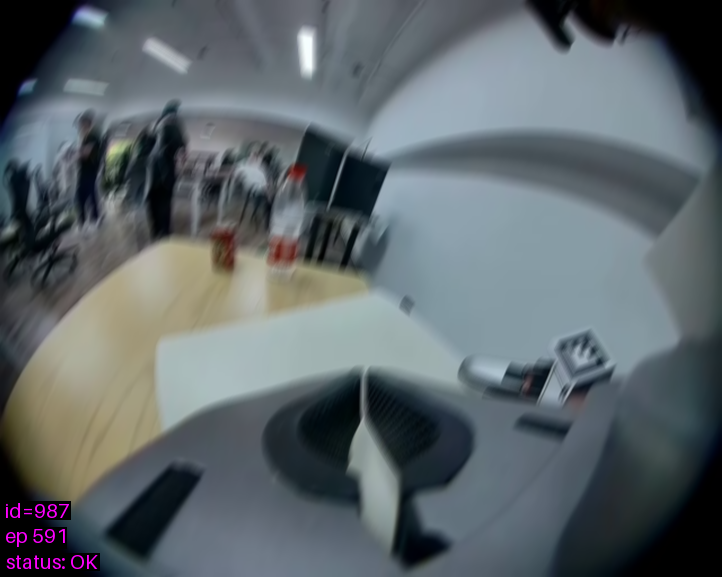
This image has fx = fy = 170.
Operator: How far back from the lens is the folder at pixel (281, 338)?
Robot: Its depth is about 0.168 meters.
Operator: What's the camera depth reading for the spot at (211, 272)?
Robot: 0.290 meters, roughly.
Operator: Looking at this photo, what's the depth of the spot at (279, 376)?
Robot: About 0.132 meters.
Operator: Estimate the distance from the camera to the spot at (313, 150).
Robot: The camera is 0.827 meters from the spot at (313, 150).
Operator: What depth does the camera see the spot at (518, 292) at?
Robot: About 0.529 meters from the camera.
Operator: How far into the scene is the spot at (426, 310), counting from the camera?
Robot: The camera is 0.993 meters from the spot at (426, 310).
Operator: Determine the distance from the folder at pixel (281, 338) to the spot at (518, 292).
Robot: They're about 0.788 meters apart.
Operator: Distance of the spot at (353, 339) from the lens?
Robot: Depth: 0.202 meters.
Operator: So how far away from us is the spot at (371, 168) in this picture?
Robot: Somewhere near 1.159 meters.
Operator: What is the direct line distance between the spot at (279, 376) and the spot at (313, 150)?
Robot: That's roughly 1.153 meters.
